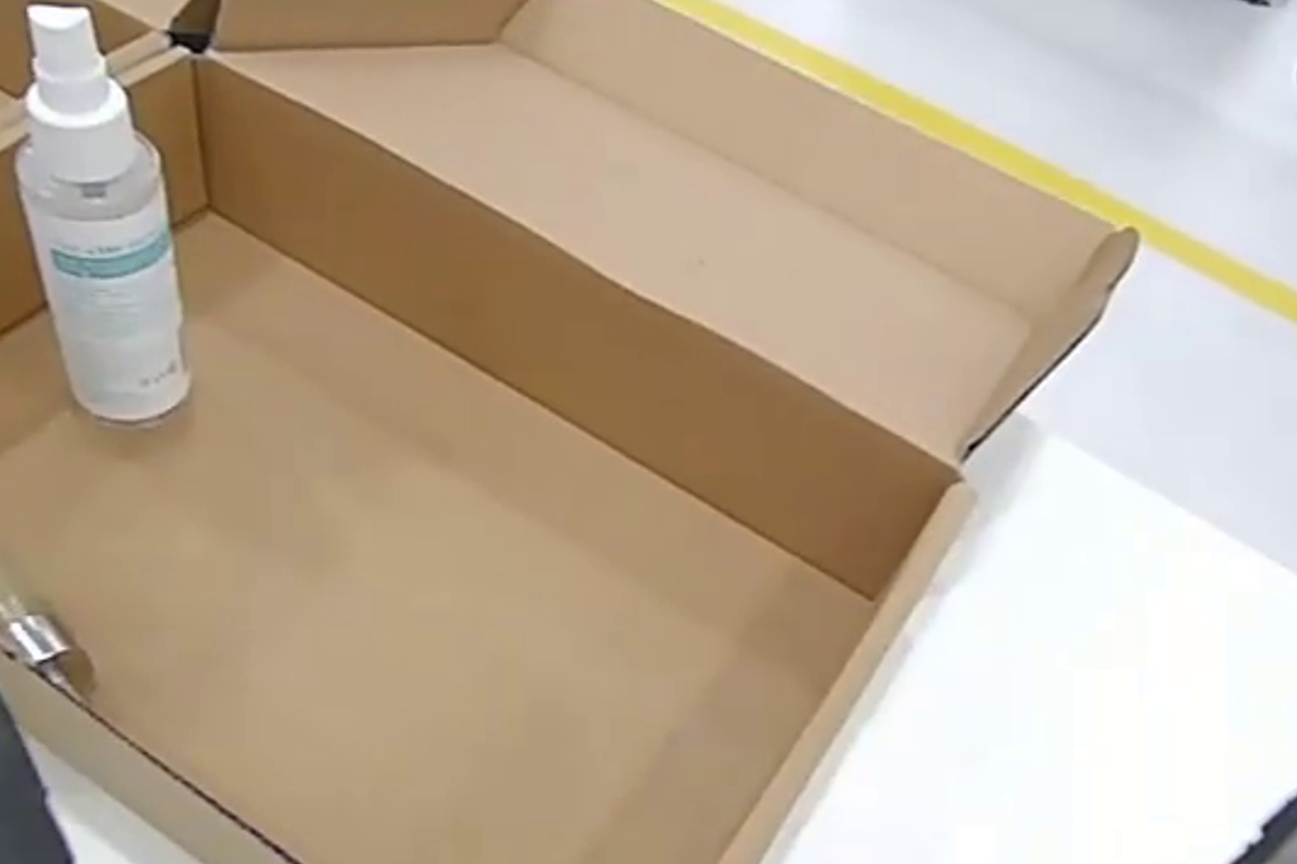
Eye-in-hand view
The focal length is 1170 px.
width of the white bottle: 3.8 cm
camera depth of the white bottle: 32.8 cm
